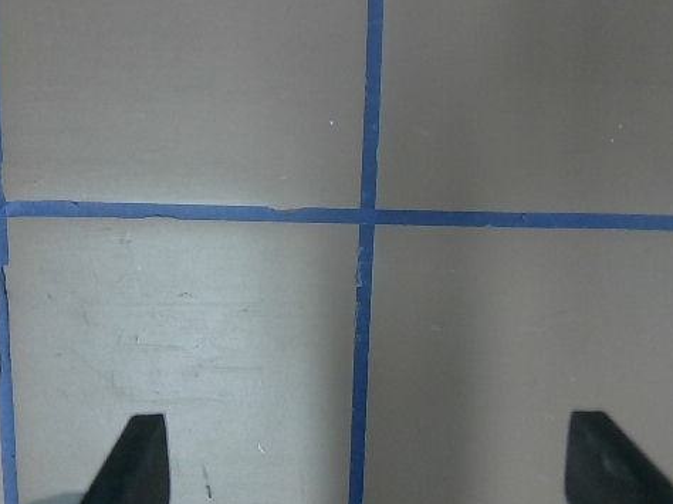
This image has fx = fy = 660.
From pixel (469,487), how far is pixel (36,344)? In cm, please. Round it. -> 31 cm
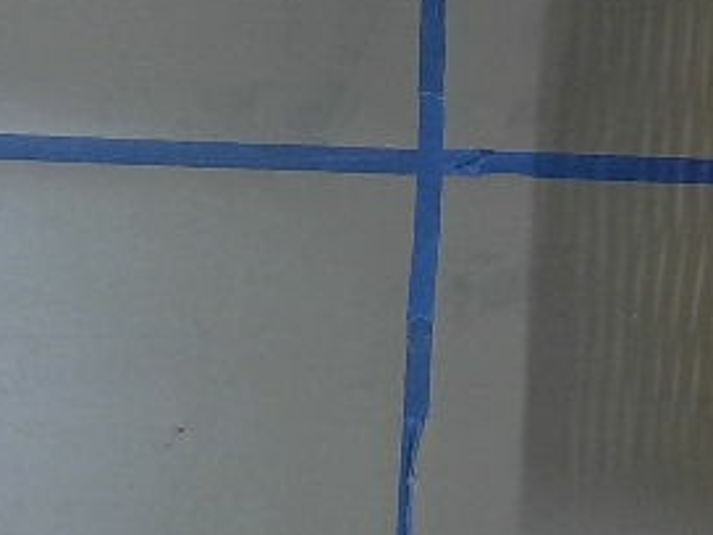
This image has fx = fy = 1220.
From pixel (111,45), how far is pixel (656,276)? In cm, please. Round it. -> 23 cm
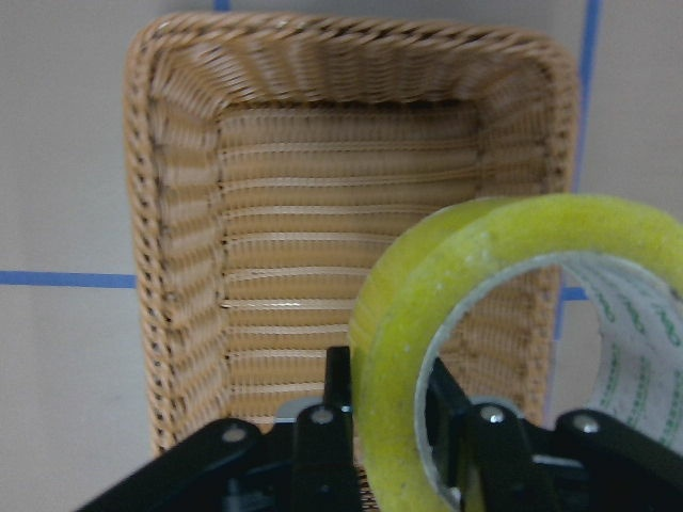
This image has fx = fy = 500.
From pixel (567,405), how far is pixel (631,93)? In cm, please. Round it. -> 24 cm
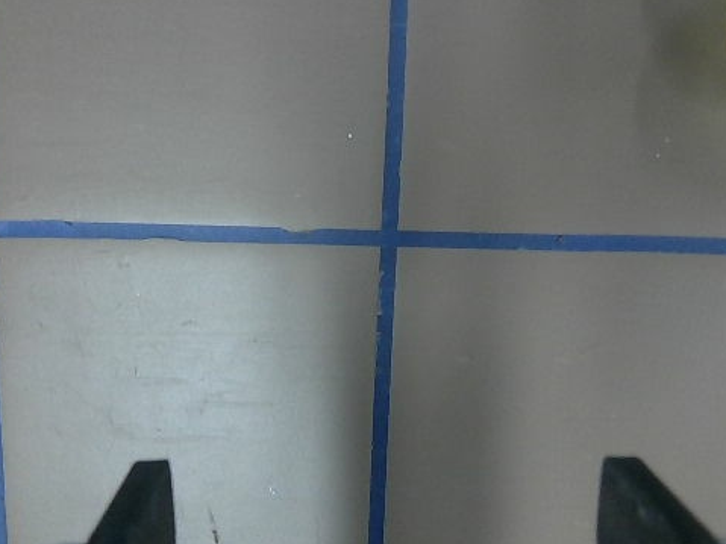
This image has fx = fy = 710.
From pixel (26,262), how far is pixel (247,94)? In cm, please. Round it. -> 16 cm
